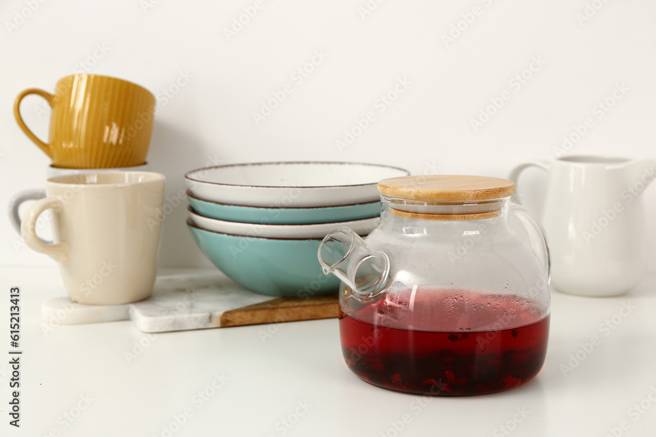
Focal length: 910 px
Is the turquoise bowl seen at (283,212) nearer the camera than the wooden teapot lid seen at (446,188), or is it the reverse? the wooden teapot lid
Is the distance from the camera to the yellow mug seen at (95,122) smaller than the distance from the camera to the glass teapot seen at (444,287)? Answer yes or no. no
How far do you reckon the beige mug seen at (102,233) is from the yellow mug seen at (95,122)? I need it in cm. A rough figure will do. 12 centimetres
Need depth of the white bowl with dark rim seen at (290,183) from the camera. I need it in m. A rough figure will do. 0.86 metres
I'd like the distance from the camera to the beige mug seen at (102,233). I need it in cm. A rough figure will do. 72 centimetres
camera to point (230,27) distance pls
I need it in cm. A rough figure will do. 86 centimetres
